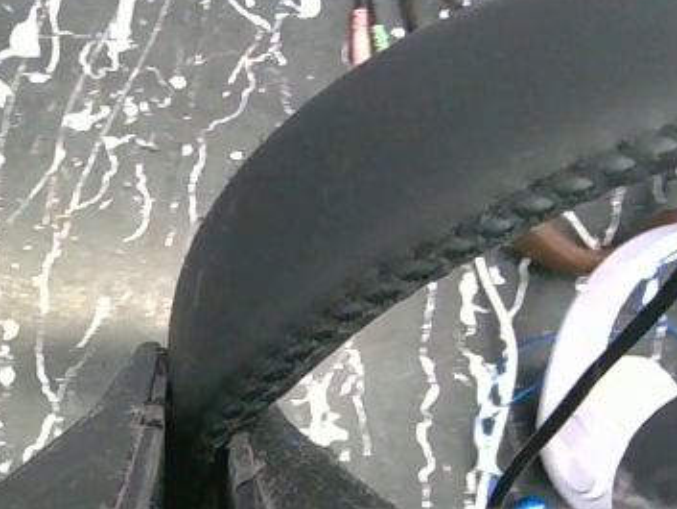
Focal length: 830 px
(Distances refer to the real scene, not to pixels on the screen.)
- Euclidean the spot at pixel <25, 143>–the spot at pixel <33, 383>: 4.6 in
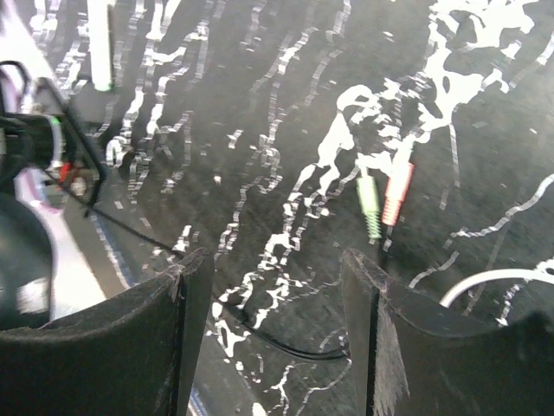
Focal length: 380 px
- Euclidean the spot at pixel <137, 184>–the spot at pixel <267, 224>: 6.6 in
